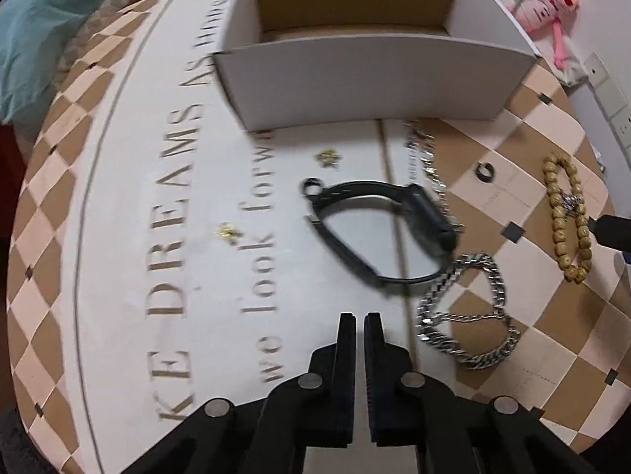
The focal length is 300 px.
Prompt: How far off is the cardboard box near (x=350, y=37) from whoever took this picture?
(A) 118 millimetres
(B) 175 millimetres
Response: A

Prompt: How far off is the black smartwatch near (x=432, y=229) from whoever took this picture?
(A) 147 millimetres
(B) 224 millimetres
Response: A

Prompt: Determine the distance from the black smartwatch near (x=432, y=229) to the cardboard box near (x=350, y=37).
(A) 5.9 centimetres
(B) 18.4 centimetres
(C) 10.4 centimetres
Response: C

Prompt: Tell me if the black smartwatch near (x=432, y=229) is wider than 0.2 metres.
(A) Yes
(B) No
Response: B

